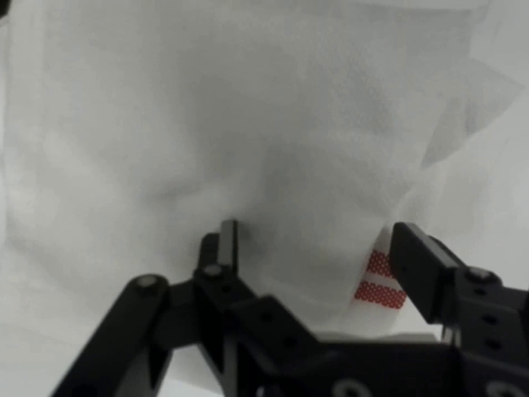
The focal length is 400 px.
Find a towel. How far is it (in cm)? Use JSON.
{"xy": [282, 114], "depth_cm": 16.5}
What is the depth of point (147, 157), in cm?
17.0
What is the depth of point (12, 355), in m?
0.22
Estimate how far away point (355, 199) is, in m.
0.17
